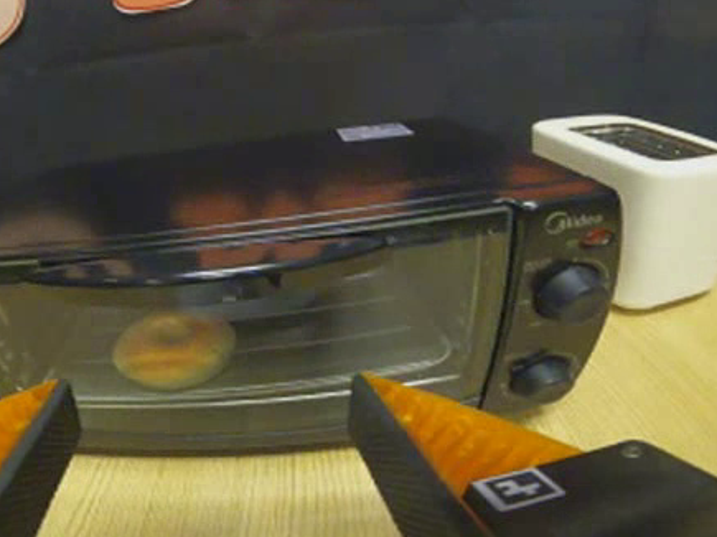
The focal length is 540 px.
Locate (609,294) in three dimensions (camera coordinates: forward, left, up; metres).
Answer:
(0.245, -0.124, -0.018)

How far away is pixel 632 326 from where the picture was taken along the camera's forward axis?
405 millimetres

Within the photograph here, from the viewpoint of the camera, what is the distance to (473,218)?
0.754 feet

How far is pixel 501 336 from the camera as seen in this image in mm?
256

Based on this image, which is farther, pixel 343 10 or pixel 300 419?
pixel 343 10

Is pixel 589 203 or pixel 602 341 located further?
pixel 602 341

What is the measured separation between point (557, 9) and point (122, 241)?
0.709 metres

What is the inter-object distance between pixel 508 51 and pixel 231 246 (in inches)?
24.35

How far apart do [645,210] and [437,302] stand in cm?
24.9

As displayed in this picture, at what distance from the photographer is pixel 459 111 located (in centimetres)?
70.7

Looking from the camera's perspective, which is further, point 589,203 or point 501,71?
point 501,71

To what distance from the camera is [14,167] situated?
663mm

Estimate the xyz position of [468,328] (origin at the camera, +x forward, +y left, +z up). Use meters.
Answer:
(0.262, -0.055, -0.034)

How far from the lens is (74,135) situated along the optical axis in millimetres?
651

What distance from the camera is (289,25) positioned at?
61.4 centimetres

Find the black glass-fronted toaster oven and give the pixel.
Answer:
(262,295)

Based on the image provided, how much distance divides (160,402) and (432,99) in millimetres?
582

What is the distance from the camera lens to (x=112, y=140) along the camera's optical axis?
2.174 feet
